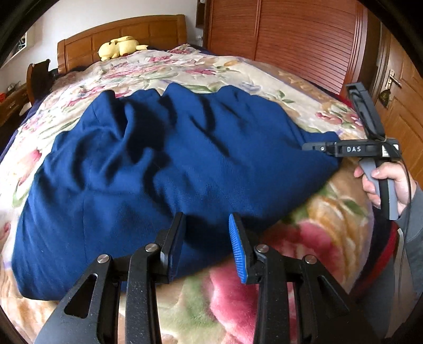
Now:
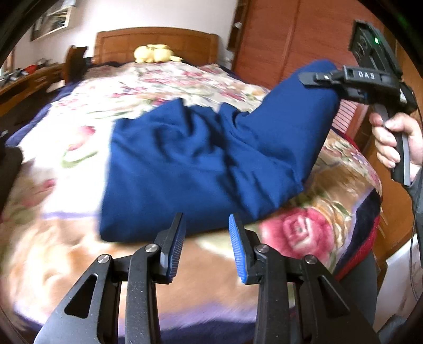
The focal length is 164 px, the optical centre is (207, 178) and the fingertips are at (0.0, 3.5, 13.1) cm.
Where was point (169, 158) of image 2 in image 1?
[83, 183]
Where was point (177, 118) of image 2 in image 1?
[106, 116]
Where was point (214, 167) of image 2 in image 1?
[129, 184]
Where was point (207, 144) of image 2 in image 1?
[126, 148]
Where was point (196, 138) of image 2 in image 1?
[123, 139]
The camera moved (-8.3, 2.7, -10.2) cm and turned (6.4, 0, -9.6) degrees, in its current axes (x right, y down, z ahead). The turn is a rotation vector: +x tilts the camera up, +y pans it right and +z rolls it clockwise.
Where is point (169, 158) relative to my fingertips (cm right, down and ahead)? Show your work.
In image 1: (83, 183)
Lens distortion: too large to triangulate
Depth ~ 24.4 cm
Right of the camera = (x - centre x) * depth / focal length = (169 - 207) * 24.4 / 164 = -5.7 cm
Down from the camera = (y - centre y) * depth / focal length = (158 - 178) * 24.4 / 164 = -3.0 cm
Offset = (right, down, depth) - fingertips = (-5.7, -3.0, 24.4) - (0.0, 3.5, 13.1) = (-5.7, -6.5, 11.3) cm
Between the fingers? no
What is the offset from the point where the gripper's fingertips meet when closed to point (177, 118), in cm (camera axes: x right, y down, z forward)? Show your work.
In image 1: (106, 116)
Lens distortion: too large to triangulate
Depth ~ 33.0 cm
Right of the camera ~ -6.3 cm
Down from the camera ~ -12.8 cm
Offset = (right, down, depth) - fingertips = (-6.3, -12.8, 33.0) - (0.0, 3.5, 13.1) = (-6.3, -16.3, 19.9) cm
Between the fingers? no
